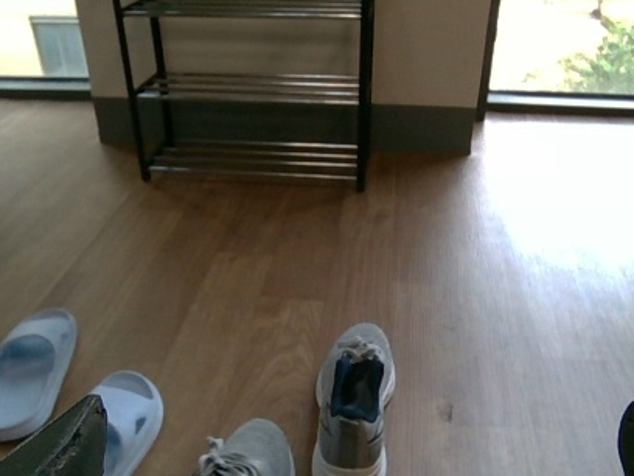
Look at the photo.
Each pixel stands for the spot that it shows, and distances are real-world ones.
I'd like to know the distance between pixel (x=456, y=226) and pixel (x=484, y=143). Roughly is fine. Spell it out. Forty-eight centimetres
Which is nearer to the camera, would you say: pixel (x=456, y=226) or pixel (x=428, y=310)? Pixel (x=428, y=310)
Which has the lower depth value, pixel (x=325, y=243) or pixel (x=484, y=143)? Pixel (x=325, y=243)
